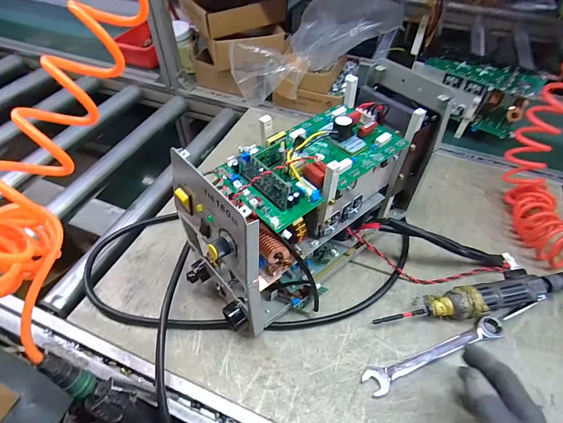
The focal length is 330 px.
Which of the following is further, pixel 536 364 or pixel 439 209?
pixel 439 209

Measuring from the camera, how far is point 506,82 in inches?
26.28

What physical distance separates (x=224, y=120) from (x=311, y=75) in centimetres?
24.0

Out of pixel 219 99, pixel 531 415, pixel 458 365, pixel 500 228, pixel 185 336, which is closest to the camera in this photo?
pixel 531 415

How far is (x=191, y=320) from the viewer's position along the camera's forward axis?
48.1 centimetres

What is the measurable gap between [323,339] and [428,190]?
0.370 m

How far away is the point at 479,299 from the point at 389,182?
0.204 m

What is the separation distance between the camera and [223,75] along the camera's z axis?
2.725 feet

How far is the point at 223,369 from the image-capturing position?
1.433 feet

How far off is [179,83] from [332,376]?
0.785 metres

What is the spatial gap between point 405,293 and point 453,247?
0.331ft

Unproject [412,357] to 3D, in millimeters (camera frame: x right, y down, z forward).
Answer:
(175, 196, 448)

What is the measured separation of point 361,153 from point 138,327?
0.386 m

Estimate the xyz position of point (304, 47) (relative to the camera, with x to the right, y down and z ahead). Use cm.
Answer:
(5.6, -39.9, 81.5)

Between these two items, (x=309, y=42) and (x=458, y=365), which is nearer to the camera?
(x=458, y=365)

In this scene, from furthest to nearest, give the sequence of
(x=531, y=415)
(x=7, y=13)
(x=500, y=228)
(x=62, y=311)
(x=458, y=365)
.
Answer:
(x=7, y=13), (x=500, y=228), (x=62, y=311), (x=458, y=365), (x=531, y=415)

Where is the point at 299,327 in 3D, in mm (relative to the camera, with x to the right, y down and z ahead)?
(25, 165, 476)

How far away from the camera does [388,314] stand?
0.490m

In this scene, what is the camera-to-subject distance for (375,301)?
1.666ft

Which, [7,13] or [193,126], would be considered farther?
[7,13]

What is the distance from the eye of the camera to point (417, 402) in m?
0.412

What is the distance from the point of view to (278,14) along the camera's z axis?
0.820 m

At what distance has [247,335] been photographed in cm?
46.5
